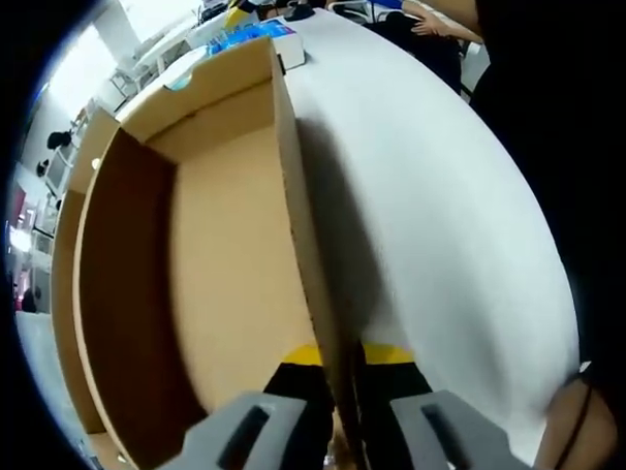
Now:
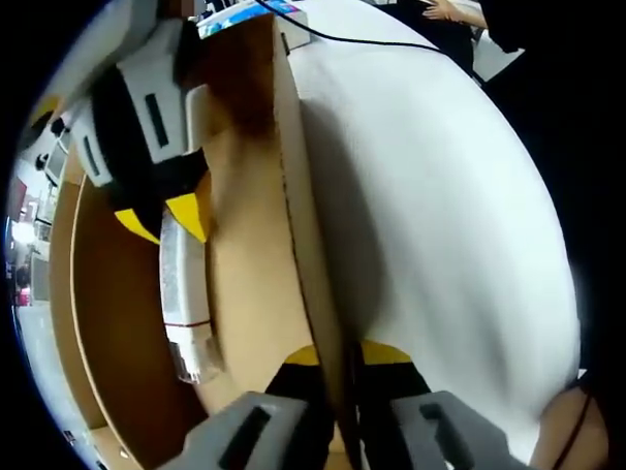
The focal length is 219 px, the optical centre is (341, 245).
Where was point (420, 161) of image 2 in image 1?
[409, 170]
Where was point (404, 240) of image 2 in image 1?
[396, 242]
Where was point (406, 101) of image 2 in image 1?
[395, 115]
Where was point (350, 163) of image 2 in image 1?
[344, 174]
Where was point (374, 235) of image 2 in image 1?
[367, 238]
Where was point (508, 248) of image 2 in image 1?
[498, 247]
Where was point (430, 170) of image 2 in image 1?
[418, 178]
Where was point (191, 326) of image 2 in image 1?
moved
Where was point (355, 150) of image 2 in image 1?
[348, 161]
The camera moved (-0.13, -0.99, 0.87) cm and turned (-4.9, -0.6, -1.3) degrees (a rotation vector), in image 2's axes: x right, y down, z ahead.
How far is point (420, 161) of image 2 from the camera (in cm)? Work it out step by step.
Match in image 1: (409, 170)
Lens distortion: too large to triangulate
Depth ≈ 14.1 cm
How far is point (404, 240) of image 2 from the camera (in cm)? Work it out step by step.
Match in image 1: (396, 242)
Lens distortion: small
Without the rotation = (396, 242) rotated by (4.9, 0.6, 1.3) degrees = (399, 224)
Shift in y = 224 - 240 = -16 px
Pixels from centre = 224 - 245 = -21 px
Depth = (focal length * move down - pixels from centre * move ahead) / shift = (219 * (-0.99) - (-21) * 0.87) / (-16) = (-216.81 - (-18.27)) / (-16) = -198.54 / (-16) = 12.4 cm
